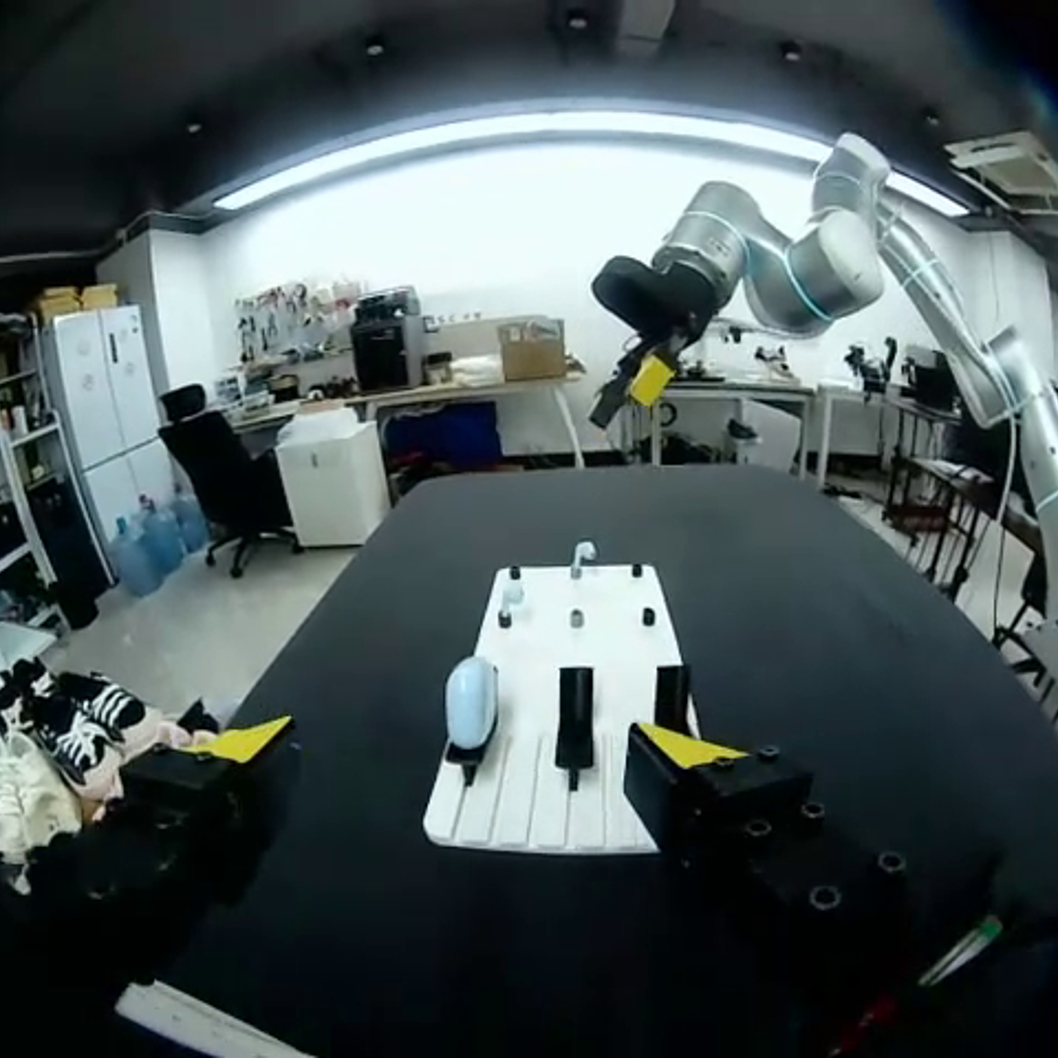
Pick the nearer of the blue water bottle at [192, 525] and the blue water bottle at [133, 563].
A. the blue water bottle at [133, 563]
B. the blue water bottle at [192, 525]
A
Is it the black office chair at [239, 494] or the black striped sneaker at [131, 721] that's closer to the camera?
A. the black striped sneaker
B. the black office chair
A
